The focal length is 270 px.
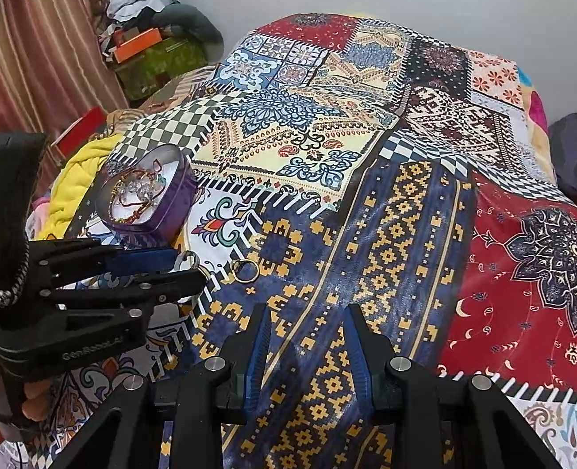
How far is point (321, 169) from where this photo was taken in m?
0.201

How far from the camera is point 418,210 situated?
170 mm

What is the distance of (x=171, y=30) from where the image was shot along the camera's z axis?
1.137m

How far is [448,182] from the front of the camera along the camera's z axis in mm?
173

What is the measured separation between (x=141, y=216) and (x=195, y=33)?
1.653 metres

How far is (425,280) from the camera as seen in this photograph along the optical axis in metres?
0.157

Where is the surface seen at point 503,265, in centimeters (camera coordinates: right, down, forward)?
(14.3, 1.9, 14.0)

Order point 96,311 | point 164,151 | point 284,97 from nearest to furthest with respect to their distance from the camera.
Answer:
point 96,311
point 164,151
point 284,97

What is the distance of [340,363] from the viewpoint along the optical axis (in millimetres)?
143

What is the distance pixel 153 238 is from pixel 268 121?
149 mm

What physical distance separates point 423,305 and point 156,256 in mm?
189

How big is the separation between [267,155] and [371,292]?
0.138 meters

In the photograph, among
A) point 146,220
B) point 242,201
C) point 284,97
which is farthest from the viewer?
point 284,97

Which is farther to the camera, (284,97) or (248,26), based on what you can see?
(248,26)

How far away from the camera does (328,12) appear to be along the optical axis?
1036 millimetres

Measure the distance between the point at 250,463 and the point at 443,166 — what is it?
0.241 meters

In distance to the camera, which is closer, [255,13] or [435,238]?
[435,238]

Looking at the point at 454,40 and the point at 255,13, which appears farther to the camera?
the point at 255,13

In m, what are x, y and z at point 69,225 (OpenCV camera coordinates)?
(-0.296, -0.015, 0.281)

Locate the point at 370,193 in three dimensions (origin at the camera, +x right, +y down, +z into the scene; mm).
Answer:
(57, -29, 185)

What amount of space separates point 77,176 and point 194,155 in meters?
0.375

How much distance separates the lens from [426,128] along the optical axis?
1.189 feet

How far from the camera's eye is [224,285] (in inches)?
7.18
